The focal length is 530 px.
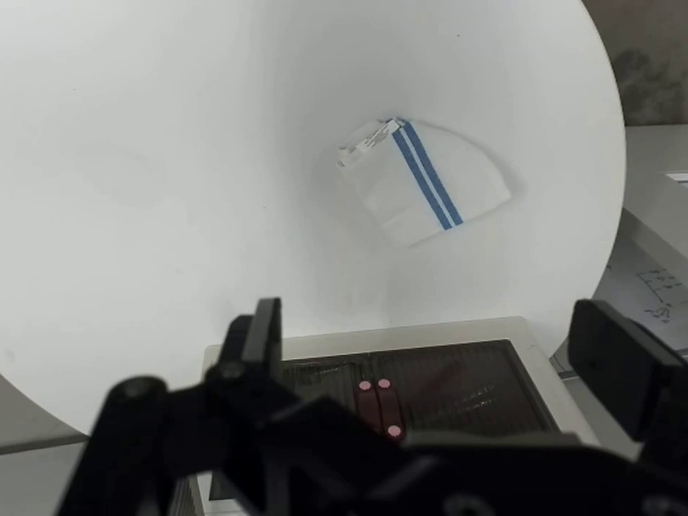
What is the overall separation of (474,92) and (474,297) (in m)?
0.289

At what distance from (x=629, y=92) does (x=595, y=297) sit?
0.574 metres

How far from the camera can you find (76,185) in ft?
2.011

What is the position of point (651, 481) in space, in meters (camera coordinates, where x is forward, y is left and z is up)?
(0.078, -0.045, -0.032)

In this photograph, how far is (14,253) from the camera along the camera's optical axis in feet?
2.151

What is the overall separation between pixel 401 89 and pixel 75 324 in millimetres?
536

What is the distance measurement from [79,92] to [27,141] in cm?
8.9

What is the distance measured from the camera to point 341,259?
2.276 feet

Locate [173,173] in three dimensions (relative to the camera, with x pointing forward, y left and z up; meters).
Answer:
(0.614, 0.202, 0.100)

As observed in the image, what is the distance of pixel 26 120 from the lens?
0.571 metres

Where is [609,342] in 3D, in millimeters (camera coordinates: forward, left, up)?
(142, -70, -22)

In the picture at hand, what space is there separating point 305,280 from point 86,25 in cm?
38.5

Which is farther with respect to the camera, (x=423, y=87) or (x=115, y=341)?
(x=115, y=341)

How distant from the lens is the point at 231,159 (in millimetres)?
610

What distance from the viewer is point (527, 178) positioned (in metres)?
0.658

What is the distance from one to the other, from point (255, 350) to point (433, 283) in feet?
2.036

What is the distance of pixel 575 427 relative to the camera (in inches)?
23.83

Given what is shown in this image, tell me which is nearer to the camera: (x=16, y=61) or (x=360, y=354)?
(x=16, y=61)

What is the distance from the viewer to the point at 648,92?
1388 millimetres

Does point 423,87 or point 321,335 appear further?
point 321,335

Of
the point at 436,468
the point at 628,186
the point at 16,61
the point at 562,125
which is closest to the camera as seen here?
the point at 436,468

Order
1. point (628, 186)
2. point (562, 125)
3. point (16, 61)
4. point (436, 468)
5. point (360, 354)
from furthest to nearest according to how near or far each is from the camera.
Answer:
point (628, 186)
point (360, 354)
point (562, 125)
point (16, 61)
point (436, 468)

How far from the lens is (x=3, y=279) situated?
67.7 centimetres
